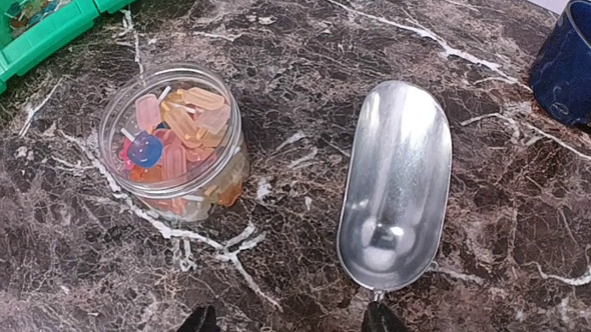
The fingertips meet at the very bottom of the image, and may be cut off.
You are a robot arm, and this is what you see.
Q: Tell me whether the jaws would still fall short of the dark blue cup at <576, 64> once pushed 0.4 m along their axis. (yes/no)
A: no
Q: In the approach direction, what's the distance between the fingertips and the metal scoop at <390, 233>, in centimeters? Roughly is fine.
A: 7
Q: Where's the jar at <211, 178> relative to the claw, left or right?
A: left
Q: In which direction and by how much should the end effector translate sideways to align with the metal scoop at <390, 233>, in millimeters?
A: 52 right
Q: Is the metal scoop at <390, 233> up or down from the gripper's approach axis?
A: down
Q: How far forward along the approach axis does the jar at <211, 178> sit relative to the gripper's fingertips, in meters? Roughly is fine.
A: 0.09
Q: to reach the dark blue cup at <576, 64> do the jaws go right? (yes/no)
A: yes
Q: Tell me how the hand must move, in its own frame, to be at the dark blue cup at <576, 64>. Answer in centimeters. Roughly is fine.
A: 22 right, 6 up, 14 forward
